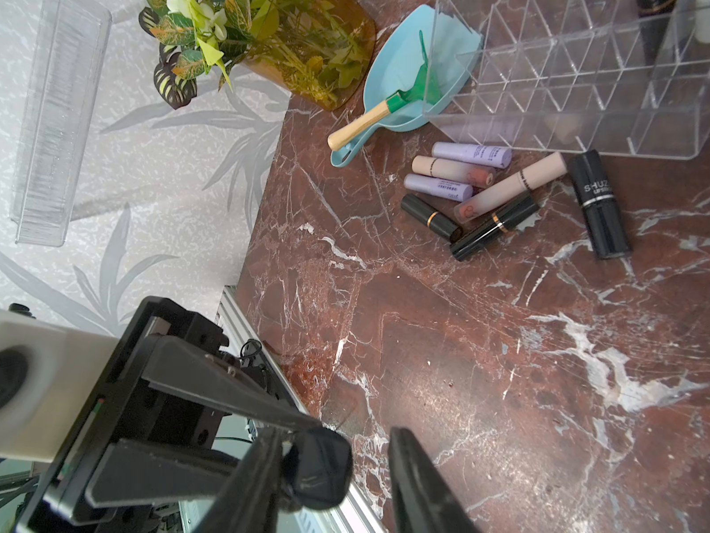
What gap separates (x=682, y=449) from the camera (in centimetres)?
19.9

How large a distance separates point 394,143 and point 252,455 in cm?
39.1

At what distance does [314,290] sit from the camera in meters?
0.488

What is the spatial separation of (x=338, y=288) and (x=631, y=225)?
1.034 ft

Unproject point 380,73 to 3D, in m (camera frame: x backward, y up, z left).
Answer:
(-0.425, 0.252, -0.033)

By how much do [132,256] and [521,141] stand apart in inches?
28.64

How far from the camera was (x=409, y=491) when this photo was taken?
0.071 metres

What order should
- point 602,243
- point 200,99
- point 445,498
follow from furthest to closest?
point 200,99 → point 602,243 → point 445,498

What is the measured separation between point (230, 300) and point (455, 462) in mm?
610

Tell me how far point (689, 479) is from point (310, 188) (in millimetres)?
508

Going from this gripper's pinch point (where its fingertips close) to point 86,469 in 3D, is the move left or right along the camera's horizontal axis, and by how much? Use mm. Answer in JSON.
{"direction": "left", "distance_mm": 102}

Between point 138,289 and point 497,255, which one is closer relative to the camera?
point 497,255

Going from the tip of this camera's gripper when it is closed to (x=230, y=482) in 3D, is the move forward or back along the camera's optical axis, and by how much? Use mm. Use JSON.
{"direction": "back", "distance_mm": 27}

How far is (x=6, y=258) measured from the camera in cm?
50.1

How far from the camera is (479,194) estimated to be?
29.7 cm

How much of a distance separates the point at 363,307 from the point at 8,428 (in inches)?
13.38

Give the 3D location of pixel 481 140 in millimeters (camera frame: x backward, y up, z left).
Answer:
(-316, 120, -126)

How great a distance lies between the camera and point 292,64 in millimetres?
462

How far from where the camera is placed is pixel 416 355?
1.109 ft

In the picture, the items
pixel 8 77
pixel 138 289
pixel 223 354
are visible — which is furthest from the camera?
pixel 138 289

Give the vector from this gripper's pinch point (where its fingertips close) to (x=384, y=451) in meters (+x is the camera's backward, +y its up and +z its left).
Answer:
(-0.255, -0.149, -0.039)

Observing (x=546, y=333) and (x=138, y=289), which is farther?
(x=138, y=289)

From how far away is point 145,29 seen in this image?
42.6 cm

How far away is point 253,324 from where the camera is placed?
62.9cm

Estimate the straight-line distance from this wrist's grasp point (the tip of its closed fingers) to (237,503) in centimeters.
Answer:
3.8

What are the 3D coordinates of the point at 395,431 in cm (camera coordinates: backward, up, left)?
(-9.1, -4.6, -1.2)

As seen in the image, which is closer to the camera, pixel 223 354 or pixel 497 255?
pixel 223 354
